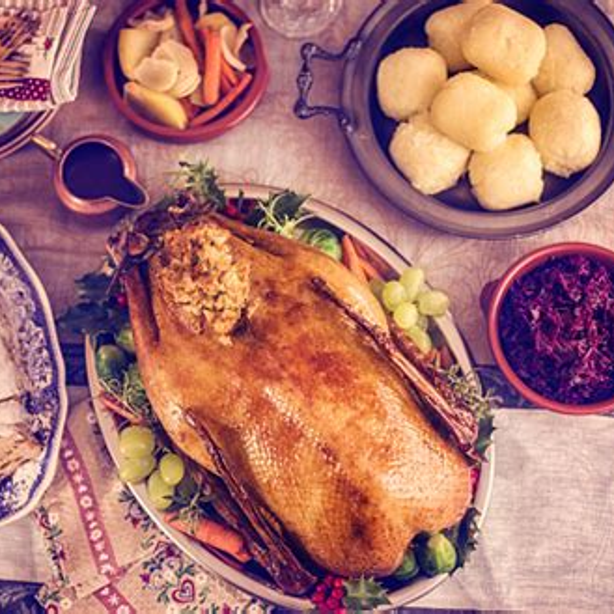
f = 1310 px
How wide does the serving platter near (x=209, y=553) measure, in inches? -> 12.8 inches
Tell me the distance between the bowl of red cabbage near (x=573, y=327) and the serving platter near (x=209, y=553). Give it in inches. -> 14.7 inches
